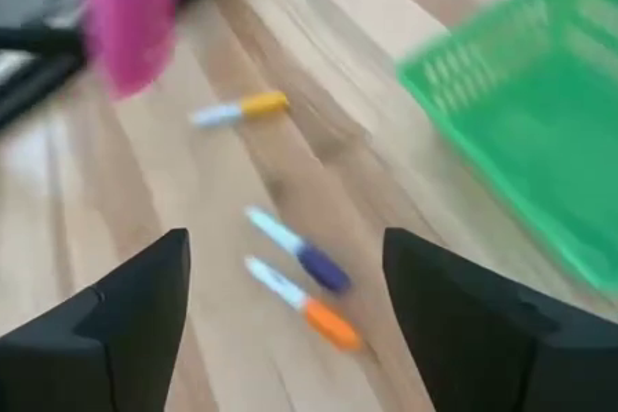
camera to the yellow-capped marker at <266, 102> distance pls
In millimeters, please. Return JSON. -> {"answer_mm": 356}
